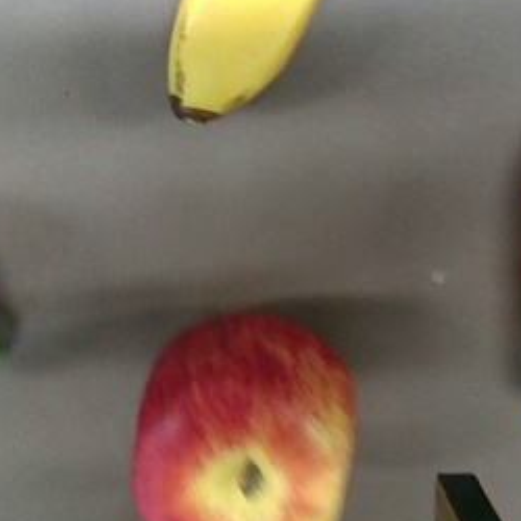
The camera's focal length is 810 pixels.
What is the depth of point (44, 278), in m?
0.27
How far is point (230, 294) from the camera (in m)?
0.27
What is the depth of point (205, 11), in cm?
21.0
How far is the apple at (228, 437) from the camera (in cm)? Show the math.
Real span ≈ 6.1 cm
Edge pixels: (137, 418), (352, 463)
Apparent span = √((352 - 137)² + (463 - 418)²) = 220 px
Distance = focal length · real span / apparent span = 810 · 6.1 / 220 = 22.5 cm
